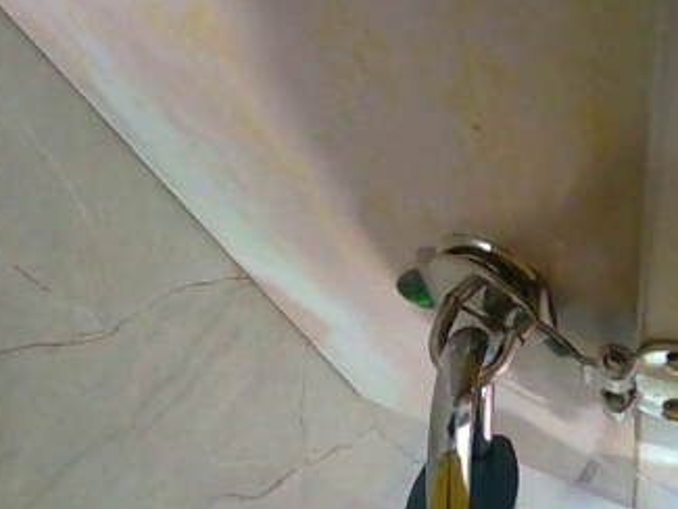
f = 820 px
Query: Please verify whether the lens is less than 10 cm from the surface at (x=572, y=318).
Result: yes
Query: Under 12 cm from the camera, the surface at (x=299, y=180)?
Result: yes
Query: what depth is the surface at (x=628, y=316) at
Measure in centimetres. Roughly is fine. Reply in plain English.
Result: 8 cm from the camera.
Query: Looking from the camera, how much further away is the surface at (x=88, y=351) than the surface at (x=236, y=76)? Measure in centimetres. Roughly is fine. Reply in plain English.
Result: I'd say 4 cm.
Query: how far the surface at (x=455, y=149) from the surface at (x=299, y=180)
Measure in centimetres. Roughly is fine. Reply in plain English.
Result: I get 3 cm.
